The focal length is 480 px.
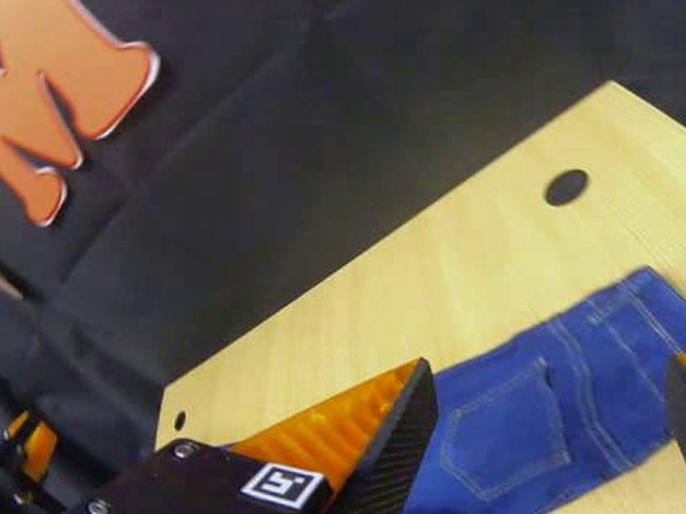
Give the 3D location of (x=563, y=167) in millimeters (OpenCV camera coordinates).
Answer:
(191, -88, 365)

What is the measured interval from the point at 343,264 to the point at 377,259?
53mm

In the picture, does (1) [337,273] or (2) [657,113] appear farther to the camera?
(1) [337,273]

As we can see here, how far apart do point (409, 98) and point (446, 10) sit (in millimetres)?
95

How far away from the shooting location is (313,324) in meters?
0.497

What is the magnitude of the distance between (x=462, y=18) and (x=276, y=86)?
6.86 inches

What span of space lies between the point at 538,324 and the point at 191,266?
1.250ft

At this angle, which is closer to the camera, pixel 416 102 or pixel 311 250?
pixel 416 102

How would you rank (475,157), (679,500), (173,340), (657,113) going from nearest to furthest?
(679,500) < (657,113) < (475,157) < (173,340)

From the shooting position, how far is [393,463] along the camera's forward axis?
11.1 centimetres

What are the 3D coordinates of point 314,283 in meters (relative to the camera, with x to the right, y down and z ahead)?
(-0.034, 0.036, 0.545)

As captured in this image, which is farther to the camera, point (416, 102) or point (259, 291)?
point (259, 291)

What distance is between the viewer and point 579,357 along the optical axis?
0.238m

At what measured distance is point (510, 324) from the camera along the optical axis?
12.01 inches

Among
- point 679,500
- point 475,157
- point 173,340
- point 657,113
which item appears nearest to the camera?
point 679,500

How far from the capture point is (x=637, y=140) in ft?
1.033

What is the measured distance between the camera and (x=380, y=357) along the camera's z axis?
0.387m

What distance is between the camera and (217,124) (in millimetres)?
390

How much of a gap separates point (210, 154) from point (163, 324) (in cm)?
29.1

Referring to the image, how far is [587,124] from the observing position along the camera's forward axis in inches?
14.82

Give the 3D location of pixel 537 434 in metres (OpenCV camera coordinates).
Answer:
(0.095, 0.117, 0.228)

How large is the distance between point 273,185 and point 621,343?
13.35 inches

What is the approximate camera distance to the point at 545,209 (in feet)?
1.142
